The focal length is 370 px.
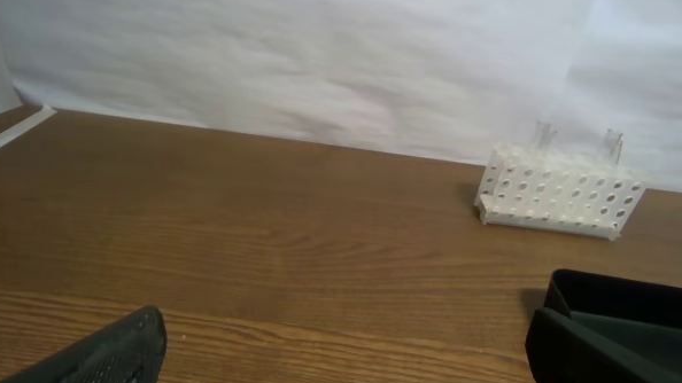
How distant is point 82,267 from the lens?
0.34 meters

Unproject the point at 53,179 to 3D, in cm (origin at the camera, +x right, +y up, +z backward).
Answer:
(-35.4, 1.5, -45.7)

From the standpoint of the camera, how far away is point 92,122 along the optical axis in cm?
61.7

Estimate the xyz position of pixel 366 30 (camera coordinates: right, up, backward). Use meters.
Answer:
(0.039, 0.239, -0.551)

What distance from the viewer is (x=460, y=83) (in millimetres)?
577

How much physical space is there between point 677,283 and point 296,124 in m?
0.55

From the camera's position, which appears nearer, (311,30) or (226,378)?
(226,378)

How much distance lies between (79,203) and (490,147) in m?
0.59

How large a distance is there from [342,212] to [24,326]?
0.31 m

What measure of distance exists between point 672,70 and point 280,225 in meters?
0.61

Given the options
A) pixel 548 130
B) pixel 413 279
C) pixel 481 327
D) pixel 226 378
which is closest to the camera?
pixel 226 378

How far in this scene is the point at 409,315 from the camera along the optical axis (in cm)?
33.0

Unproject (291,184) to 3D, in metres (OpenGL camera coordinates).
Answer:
(-0.068, 0.010, -0.513)

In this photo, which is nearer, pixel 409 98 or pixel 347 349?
pixel 347 349

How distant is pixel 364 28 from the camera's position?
0.55 meters

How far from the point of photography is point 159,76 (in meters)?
0.61

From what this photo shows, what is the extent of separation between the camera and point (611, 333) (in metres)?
0.33

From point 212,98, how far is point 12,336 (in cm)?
43.6

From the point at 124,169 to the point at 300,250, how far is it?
0.28 meters

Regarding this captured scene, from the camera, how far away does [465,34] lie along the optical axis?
1.784ft

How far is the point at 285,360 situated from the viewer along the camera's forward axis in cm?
27.8

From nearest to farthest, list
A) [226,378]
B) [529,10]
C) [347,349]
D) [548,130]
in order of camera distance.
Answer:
[226,378]
[347,349]
[529,10]
[548,130]
